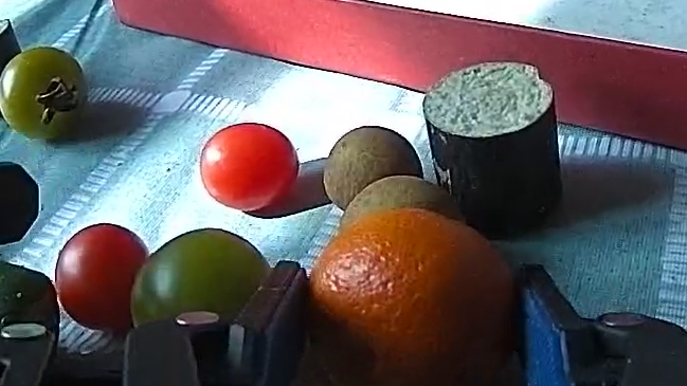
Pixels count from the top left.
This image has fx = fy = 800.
In the frame, is the green tomato at x=196, y=277 to the right or to the left of the orange at x=413, y=309? Format: JSON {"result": "left"}
In this photo, which way must the orange at x=413, y=309 travel vertically to reach the dark cylinder: up or down? Format: JSON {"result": "up"}
To get to the green tomato at x=196, y=277 in this view, which way must the dark cylinder slide, left or right? Format: JSON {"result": "left"}
Is a gripper opening of 6 cm too small to fit around the dark cylinder? Format: JSON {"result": false}
Is the orange at x=413, y=309 closer to the camera than the dark cylinder? Answer closer if so, farther if not. Format: JSON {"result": "closer"}
The dark cylinder doesn't move. Which direction in the frame, up or down, does the green tomato at x=196, y=277 have to travel to reach it? Format: JSON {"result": "up"}
